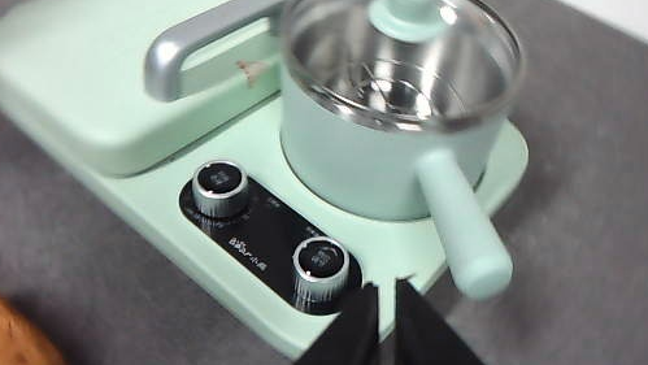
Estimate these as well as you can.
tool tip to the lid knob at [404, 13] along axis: 9.7 inches
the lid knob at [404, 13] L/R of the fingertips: right
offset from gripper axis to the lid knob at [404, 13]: right 0.4 inches and up 1.1 inches
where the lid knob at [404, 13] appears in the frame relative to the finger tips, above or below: above
